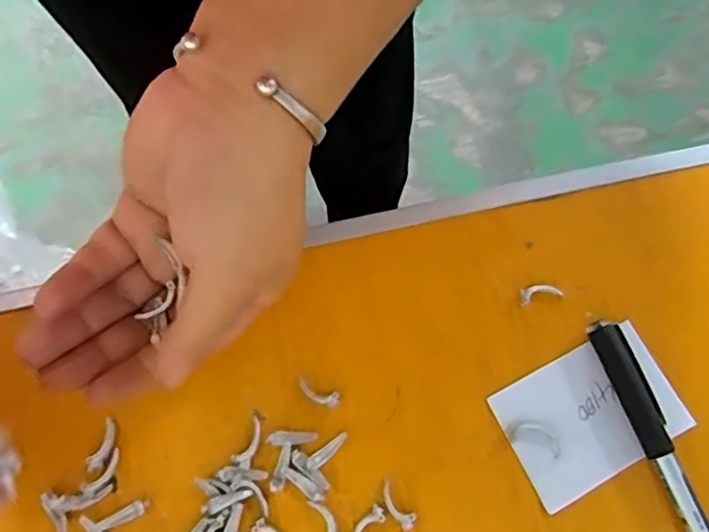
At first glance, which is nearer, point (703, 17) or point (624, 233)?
point (624, 233)

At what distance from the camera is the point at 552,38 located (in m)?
1.124

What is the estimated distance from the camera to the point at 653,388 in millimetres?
258

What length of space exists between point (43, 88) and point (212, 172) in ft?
3.473

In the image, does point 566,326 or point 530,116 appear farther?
point 530,116

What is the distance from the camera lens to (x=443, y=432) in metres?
0.265

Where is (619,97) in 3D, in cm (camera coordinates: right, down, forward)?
(45.1, -28.7, 104.3)

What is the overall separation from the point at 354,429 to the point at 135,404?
95 mm

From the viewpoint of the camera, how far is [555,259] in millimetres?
281

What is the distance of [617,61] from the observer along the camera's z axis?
110.7 centimetres

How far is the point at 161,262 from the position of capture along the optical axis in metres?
0.251

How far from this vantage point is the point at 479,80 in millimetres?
1125

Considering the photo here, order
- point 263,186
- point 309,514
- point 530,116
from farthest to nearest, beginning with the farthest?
point 530,116 > point 309,514 > point 263,186

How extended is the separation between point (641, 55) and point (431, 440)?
1076 mm

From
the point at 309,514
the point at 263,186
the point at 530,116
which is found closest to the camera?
the point at 263,186

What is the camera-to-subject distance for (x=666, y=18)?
3.844 feet

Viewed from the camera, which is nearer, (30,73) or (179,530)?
(179,530)

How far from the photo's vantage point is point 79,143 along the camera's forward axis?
1073 mm

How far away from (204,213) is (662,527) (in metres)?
0.213

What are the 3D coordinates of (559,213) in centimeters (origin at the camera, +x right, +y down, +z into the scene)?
(9.5, -2.4, 28.6)

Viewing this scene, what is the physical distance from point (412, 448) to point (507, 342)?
0.061 meters

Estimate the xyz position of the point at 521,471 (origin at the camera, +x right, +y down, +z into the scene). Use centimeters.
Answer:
(7.0, 8.6, 25.8)

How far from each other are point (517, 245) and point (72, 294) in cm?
18.3
